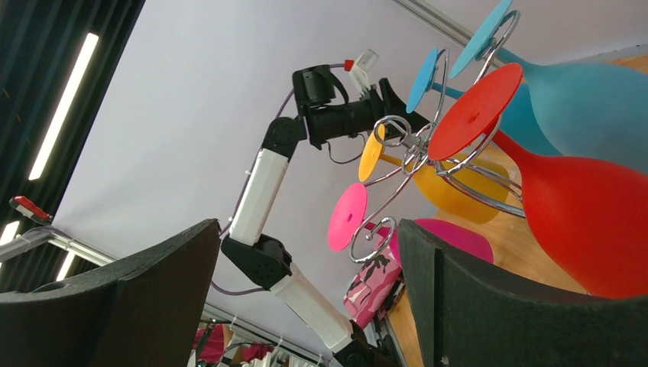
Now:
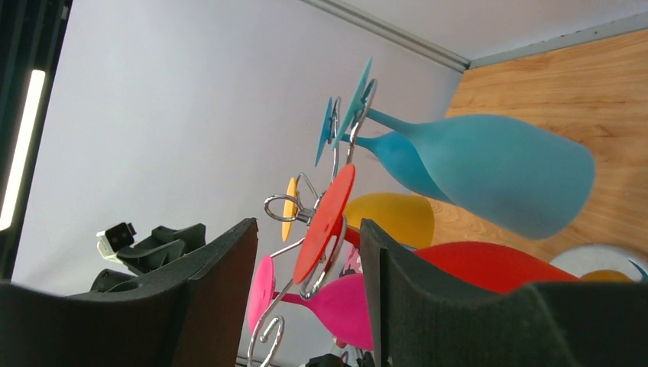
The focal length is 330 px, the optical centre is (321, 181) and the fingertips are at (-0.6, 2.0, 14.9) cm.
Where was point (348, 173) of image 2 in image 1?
[512, 70]
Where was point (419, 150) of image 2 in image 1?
[532, 91]
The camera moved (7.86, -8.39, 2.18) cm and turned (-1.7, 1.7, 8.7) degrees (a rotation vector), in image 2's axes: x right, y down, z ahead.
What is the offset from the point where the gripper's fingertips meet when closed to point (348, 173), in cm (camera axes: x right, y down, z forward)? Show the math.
Same point in image 1: (512, 70)
Lens distortion: small
With the camera's turn undone = (512, 70) rotated by (1.7, -1.7, -8.7) degrees = (482, 34)
Shift in y = 34 − 173 = -139 px
Pixels from centre = 34 − 181 = -147 px
Depth = (focal length × move down − pixels from centre × move ahead) ÷ shift = (330 × (-8.39) − (-147) × 2.18) ÷ (-139) = (-2768.7 − (-320.46)) ÷ (-139) = -2448.24 ÷ (-139) = 17.6 cm
Right of the camera = (x − centre x) × depth ÷ focal length = (348 − 321) × 17.6 ÷ 330 = 1.4 cm
Down from the camera = (y − centre y) × depth ÷ focal length = (173 − 181) × 17.6 ÷ 330 = -0.4 cm
Offset = (right, down, depth) − fingertips = (1.4, -0.4, 17.6) − (-0.6, 2.0, 14.9) = (2.0, -2.4, 2.7) cm
Is that point where the fingertips would close? no
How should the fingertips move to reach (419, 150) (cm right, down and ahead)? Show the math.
Same point in image 1: (532, 91)
Lens distortion: small
With the camera's turn undone = (532, 91) rotated by (1.7, -1.7, -8.7) degrees = (504, 52)
Shift in y = 52 − 150 = -98 px
Pixels from centre = 52 − 181 = -129 px
Depth = (focal length × move down − pixels from centre × move ahead) ÷ shift = (330 × (-8.39) − (-129) × 2.18) ÷ (-98) = (-2768.7 − (-281.22)) ÷ (-98) = -2487.48 ÷ (-98) = 25.4 cm
Right of the camera = (x − centre x) × depth ÷ focal length = (419 − 321) × 25.4 ÷ 330 = 7.5 cm
Down from the camera = (y − centre y) × depth ÷ focal length = (150 − 181) × 25.4 ÷ 330 = -2.4 cm
Offset = (right, down, depth) − fingertips = (7.5, -2.4, 25.4) − (-0.6, 2.0, 14.9) = (8.1, -4.4, 10.5) cm
Is that point where the fingertips would close? no
